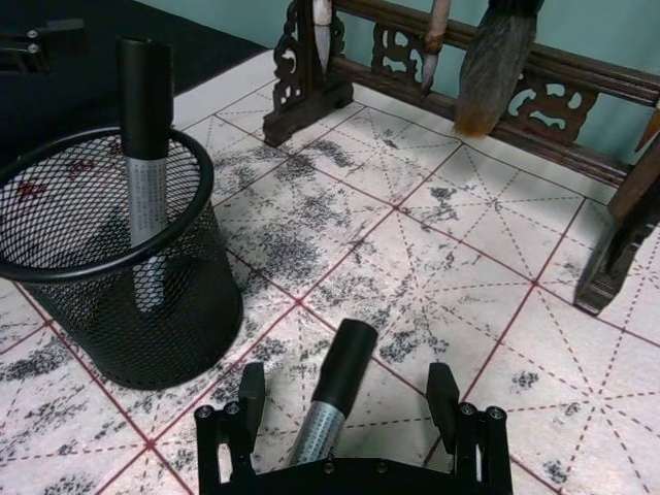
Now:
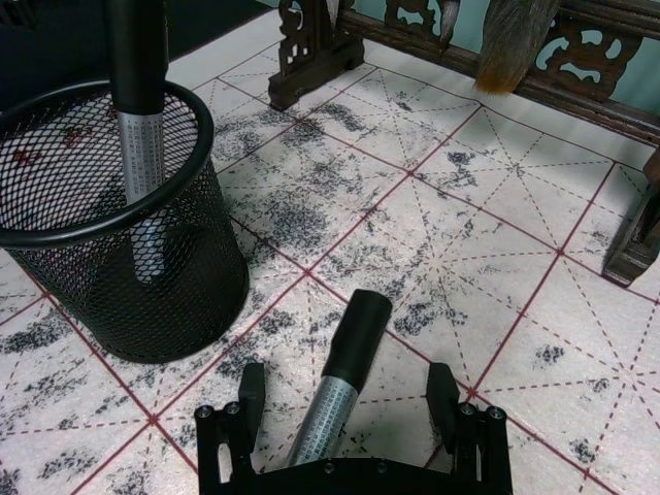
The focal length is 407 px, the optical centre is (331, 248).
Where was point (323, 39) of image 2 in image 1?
[314, 81]
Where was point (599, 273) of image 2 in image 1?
[571, 303]
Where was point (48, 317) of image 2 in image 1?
[50, 345]
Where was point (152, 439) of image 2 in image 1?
[148, 464]
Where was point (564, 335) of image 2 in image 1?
[538, 362]
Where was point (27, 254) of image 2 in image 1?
[42, 288]
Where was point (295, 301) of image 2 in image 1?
[287, 330]
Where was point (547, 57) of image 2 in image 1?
[517, 105]
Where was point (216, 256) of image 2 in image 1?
[213, 288]
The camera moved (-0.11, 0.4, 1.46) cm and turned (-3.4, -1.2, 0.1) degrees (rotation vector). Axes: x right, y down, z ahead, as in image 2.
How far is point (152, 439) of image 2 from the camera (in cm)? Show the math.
Match in image 1: (148, 464)
Lens distortion: small
Without the rotation = (148, 464) rotated by (3.4, 1.2, -0.1) degrees = (164, 433)
Parallax in x = 164 - 152 = 12 px
Pixels from centre = 164 - 331 = -167 px
Depth = (focal length * move right - pixels from centre * move ahead) / parallax = (407 * (-0.11) - (-167) * 1.46) / 12 = (-44.77 - (-243.82)) / 12 = 199.05 / 12 = 16.6 cm
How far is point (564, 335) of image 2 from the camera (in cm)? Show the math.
Match in image 1: (538, 362)
Lens distortion: small
Without the rotation = (538, 362) rotated by (3.4, 1.2, -0.1) degrees = (546, 337)
Parallax in x = 546 - 564 = -18 px
Pixels from centre = 546 - 331 = 215 px
Depth = (focal length * move right - pixels from centre * move ahead) / parallax = (407 * (-0.11) - 215 * 1.46) / (-18) = (-44.77 - 313.9) / (-18) = -358.67 / (-18) = 19.9 cm
